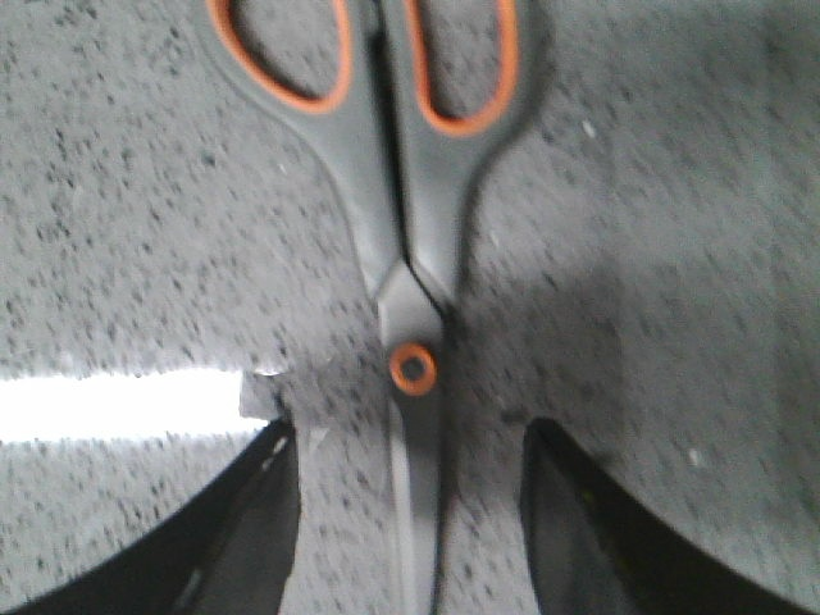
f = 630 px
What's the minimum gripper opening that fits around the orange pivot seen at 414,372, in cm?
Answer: 1.1 cm
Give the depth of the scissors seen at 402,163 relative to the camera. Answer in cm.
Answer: 14.9 cm
